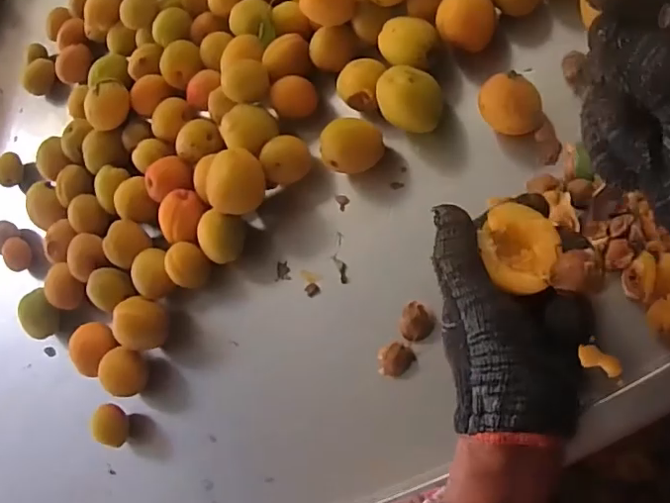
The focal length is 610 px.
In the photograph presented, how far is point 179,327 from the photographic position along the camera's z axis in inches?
20.17

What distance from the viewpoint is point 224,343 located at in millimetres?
480

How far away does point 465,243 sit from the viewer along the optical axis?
0.990 ft

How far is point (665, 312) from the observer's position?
0.32 meters

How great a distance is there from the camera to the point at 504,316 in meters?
0.29

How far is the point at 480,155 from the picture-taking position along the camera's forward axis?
0.46m
